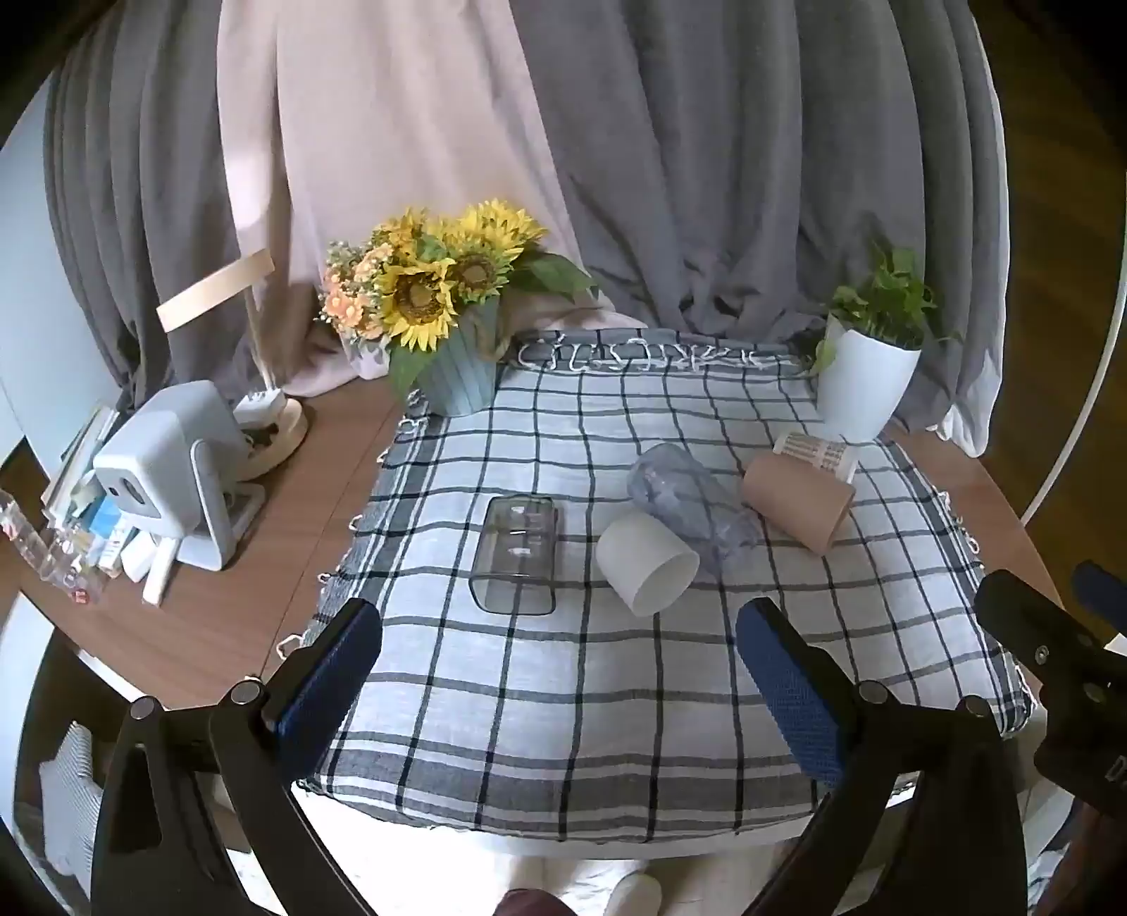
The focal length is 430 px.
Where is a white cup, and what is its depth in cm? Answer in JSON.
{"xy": [647, 564], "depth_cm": 30.9}
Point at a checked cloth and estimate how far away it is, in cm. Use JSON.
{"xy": [589, 720], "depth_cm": 28.1}
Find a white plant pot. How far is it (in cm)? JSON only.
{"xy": [863, 386], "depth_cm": 44.5}
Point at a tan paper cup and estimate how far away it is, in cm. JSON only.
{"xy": [796, 497], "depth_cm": 36.1}
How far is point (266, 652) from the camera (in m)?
0.32
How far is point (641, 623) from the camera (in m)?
0.34
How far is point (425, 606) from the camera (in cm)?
36.1
